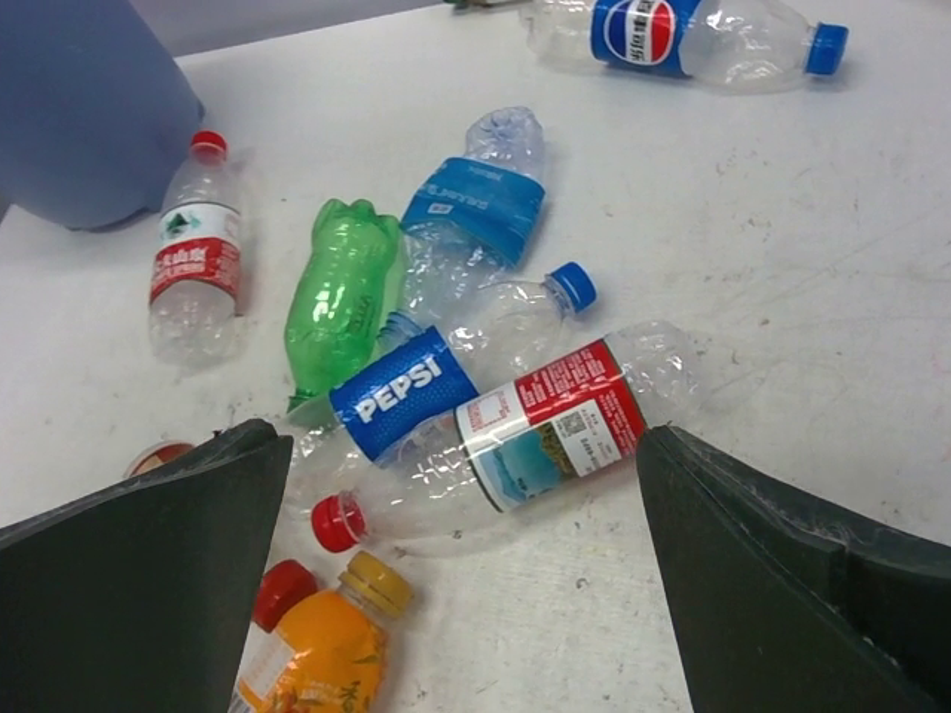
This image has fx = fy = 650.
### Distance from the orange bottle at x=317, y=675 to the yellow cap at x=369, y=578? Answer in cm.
5.3 cm

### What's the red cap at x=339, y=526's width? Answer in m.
0.028 m

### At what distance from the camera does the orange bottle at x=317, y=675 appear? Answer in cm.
31.3 cm

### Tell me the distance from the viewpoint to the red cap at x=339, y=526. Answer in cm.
36.6 cm

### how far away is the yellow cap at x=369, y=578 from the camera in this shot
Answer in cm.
34.5 cm

